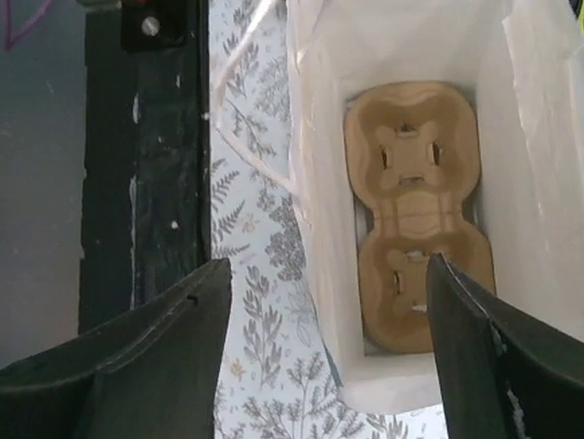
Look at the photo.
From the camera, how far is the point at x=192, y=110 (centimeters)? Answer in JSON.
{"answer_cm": 54}
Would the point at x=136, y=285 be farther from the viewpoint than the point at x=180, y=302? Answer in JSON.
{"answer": true}
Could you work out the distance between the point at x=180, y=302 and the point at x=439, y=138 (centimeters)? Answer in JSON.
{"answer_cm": 38}
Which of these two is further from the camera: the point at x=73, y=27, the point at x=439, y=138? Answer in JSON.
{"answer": "point at x=73, y=27"}
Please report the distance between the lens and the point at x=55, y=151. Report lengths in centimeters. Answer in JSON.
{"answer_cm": 56}
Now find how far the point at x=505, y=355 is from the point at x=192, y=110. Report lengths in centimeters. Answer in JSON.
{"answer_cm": 49}
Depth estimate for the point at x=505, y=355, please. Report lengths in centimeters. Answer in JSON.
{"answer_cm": 8}
